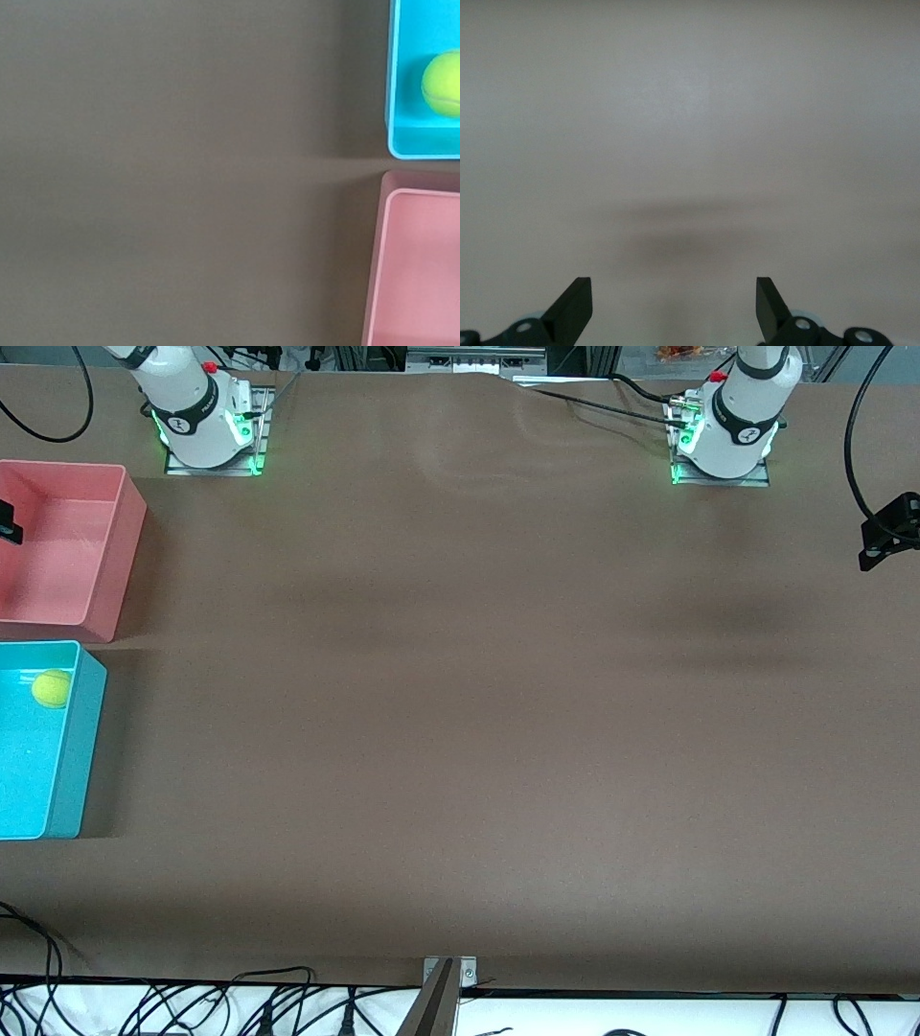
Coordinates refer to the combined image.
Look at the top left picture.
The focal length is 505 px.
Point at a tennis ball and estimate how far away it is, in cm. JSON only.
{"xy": [455, 85], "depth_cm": 43.5}
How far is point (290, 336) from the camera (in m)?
0.620
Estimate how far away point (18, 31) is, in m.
0.516
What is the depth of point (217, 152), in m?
0.552
